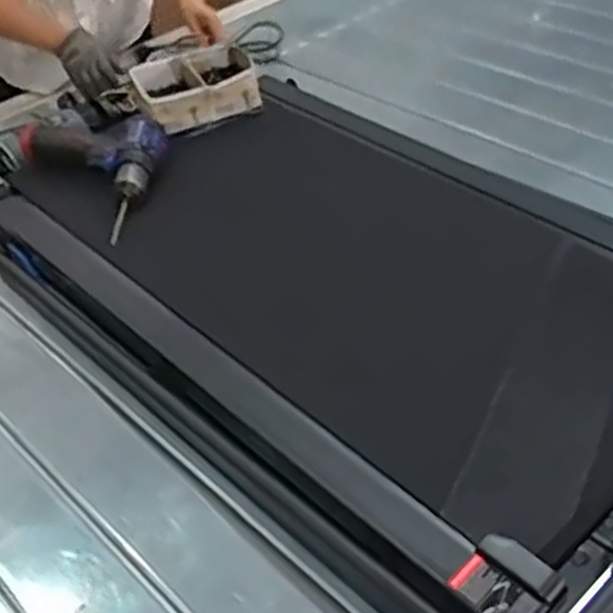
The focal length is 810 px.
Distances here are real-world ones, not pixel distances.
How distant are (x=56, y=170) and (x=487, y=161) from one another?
0.635 meters

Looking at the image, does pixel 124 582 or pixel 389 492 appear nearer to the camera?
pixel 389 492

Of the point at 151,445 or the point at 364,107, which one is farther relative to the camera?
the point at 364,107

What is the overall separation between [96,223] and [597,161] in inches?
28.27

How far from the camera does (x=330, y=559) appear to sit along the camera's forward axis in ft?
2.335

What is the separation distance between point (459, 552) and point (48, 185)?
2.648ft

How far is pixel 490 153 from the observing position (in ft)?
4.122

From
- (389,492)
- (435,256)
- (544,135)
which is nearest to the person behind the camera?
(389,492)

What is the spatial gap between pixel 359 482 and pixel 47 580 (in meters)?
0.318

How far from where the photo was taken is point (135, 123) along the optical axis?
118.3 centimetres

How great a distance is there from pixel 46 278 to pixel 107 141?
0.704ft

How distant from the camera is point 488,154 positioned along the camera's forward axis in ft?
4.126

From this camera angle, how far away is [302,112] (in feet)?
4.175

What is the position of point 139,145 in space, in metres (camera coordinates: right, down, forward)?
(-0.227, -0.220, 1.147)

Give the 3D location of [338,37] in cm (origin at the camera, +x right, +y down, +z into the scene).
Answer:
(7.1, -57.3, 174.6)

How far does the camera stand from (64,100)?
1.387 meters

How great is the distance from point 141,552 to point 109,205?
1.613 ft

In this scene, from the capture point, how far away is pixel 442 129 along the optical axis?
1.334m

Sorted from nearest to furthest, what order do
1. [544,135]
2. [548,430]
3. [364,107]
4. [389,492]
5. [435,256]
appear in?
1. [389,492]
2. [548,430]
3. [435,256]
4. [544,135]
5. [364,107]

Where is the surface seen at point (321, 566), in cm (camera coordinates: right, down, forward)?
(1.4, 23.9, 73.6)

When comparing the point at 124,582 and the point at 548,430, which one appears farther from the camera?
the point at 548,430

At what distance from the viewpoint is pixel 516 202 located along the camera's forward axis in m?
1.019

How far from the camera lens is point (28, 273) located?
112.0 centimetres
